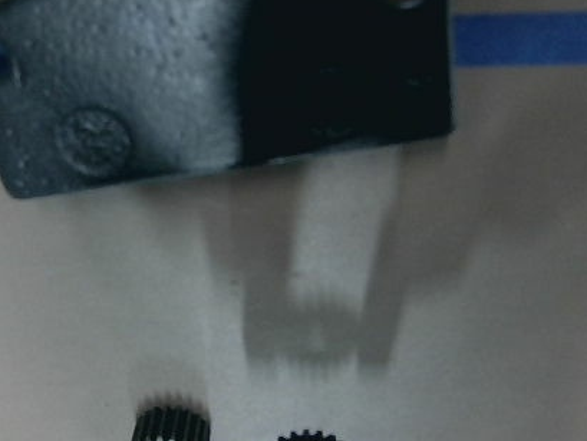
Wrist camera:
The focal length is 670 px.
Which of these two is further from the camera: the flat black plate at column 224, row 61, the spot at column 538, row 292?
the spot at column 538, row 292
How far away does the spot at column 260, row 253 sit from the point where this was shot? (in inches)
approximately 6 inches
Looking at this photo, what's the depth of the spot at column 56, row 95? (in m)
approximately 0.12 metres
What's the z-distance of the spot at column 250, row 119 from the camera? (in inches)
approximately 5 inches
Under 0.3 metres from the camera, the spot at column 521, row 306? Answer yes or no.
yes
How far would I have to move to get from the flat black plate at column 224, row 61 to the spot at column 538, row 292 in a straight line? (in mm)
approximately 92 millimetres
